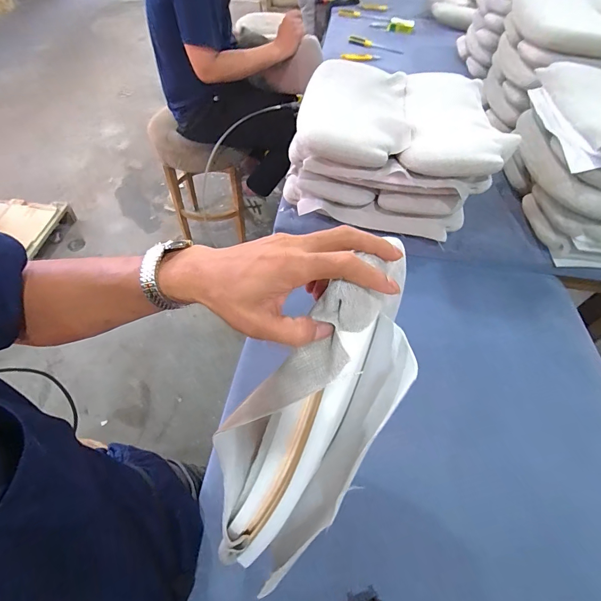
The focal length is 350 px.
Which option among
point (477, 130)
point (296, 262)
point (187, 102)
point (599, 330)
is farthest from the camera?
point (187, 102)

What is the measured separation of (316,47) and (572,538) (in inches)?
57.39

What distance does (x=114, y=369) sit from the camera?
4.669 ft

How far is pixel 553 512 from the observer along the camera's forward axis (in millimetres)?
571

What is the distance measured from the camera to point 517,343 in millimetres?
777

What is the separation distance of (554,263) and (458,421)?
49.3 cm

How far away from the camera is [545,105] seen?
0.849 m

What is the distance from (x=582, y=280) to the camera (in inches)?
35.59

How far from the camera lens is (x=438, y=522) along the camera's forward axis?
1.882 feet

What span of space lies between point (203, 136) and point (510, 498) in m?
1.512

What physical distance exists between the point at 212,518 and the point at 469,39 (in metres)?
1.910

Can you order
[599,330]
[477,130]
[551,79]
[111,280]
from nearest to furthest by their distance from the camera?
[111,280], [477,130], [551,79], [599,330]

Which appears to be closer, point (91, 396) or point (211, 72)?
point (211, 72)

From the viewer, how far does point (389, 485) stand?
589 millimetres

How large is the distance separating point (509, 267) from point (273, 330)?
837mm

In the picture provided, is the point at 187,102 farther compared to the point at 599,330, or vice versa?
the point at 187,102

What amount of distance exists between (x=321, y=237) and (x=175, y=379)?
4.430 ft

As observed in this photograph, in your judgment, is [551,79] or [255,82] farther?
[255,82]

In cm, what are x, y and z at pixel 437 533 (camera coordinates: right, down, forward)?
(22.1, 37.7, 56.4)

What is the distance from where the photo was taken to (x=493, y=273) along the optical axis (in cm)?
87.6

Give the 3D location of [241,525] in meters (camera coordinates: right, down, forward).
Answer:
(-0.068, 0.260, 0.399)

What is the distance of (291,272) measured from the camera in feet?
0.824

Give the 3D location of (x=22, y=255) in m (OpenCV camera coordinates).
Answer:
(-0.246, -0.040, 0.304)
